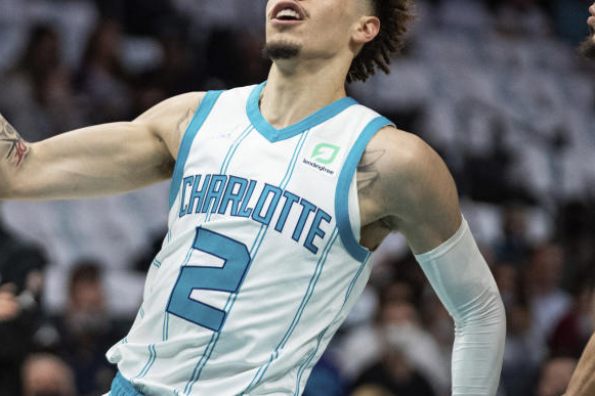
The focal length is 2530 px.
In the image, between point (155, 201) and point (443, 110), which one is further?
point (443, 110)

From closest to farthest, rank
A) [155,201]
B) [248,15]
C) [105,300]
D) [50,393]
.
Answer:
1. [50,393]
2. [105,300]
3. [155,201]
4. [248,15]

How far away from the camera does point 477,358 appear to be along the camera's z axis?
7007mm

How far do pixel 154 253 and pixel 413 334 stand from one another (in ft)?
6.60

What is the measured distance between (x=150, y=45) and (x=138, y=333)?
16.1m

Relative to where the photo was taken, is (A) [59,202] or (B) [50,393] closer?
(B) [50,393]

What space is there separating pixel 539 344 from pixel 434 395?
8.06 feet

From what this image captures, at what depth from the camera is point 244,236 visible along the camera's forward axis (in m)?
6.81

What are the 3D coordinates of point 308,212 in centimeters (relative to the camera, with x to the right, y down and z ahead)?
(3, 4, 681)

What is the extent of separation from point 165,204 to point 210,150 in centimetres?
1340

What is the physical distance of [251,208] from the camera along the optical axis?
683 cm

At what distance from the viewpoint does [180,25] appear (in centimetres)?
2275

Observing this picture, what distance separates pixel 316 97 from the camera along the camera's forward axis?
732 centimetres

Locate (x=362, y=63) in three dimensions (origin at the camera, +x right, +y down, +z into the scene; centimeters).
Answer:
(20, -42, 790)

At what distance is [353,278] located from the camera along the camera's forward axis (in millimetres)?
7004

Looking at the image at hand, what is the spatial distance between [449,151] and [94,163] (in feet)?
49.9

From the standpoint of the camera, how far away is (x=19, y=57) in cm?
2020

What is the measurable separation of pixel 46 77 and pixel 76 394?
5.47m

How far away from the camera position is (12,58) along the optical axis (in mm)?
20789

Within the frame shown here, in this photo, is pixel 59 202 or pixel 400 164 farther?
pixel 59 202

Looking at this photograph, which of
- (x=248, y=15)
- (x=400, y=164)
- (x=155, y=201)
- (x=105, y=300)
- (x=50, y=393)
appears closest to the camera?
(x=400, y=164)

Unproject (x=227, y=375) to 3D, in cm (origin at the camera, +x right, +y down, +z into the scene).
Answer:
(-19, 47, 673)

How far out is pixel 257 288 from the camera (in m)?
6.77
